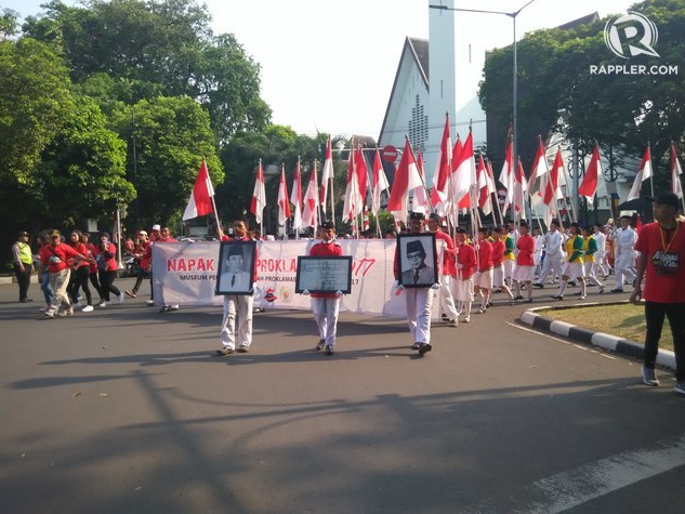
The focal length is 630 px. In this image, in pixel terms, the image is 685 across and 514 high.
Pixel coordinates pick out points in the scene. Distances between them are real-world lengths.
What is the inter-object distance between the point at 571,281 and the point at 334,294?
12.8 metres

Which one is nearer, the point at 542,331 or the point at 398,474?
the point at 398,474

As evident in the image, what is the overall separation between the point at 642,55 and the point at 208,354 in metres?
29.9

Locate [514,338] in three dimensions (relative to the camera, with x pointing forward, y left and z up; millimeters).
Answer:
(9562, -2622, -1237)

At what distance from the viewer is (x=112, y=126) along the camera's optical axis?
35.8m

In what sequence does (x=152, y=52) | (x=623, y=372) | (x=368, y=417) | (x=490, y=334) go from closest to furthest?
(x=368, y=417) < (x=623, y=372) < (x=490, y=334) < (x=152, y=52)

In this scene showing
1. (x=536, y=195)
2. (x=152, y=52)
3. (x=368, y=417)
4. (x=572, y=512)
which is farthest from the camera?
(x=152, y=52)

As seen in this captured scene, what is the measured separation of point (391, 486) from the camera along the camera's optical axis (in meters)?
3.93

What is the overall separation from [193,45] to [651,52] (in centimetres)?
3452

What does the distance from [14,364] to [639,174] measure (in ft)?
54.2

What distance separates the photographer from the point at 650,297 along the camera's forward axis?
242 inches

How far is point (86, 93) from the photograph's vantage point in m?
38.6

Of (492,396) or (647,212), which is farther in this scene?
(647,212)

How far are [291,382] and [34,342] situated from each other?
203 inches

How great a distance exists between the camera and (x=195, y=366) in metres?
7.66

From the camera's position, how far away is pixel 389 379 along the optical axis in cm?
685

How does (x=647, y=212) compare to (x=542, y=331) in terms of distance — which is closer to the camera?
(x=542, y=331)

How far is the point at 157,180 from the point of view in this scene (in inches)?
1462

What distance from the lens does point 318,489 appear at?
3908 millimetres

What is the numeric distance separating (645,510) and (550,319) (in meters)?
7.22

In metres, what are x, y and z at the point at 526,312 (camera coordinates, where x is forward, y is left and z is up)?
(11.63, -3.41, -1.02)

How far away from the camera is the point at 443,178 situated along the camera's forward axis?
44.3 ft

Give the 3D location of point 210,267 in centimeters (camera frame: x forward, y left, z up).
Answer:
(1341, 283, -23)
